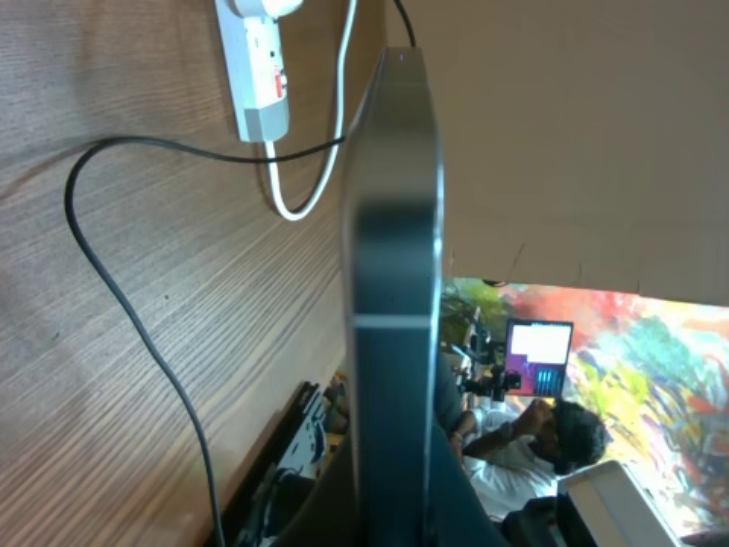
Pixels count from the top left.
Operator: Camera distance of the surface at (570, 341)?
Robot: Approximately 92.0 inches.
Operator: Range to the surface at (29, 148)?
Robot: Approximately 10.6 inches.
Operator: So is the surface at (580, 84) further from the camera than 40 inches, would you say?
Robot: No.
Operator: camera to the surface at (459, 107) distance pls
Robot: Approximately 29.7 inches.
Operator: Between the surface at (580, 84) and the surface at (670, 331), how far is it?
Robot: Approximately 82.7 inches.
Operator: Give the depth of the surface at (670, 331) relative to the camera.
Robot: Approximately 91.3 inches.
Operator: The surface at (28, 439) or the surface at (108, 373), farther from camera?
Robot: The surface at (108, 373).
